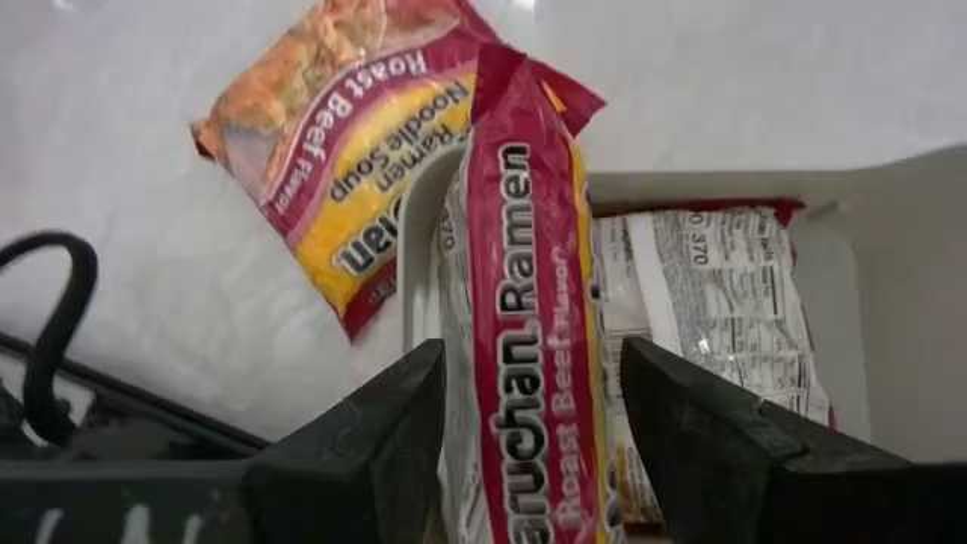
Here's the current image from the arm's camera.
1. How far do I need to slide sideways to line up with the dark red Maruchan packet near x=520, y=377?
left by 0.3 cm
